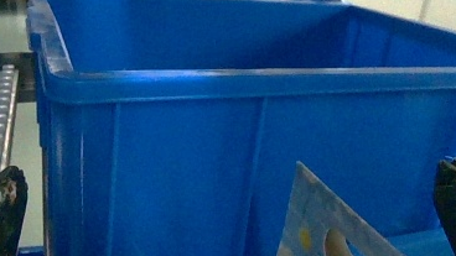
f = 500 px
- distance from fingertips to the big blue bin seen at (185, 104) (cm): 21.7
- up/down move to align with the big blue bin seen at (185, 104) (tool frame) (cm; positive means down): 11.0
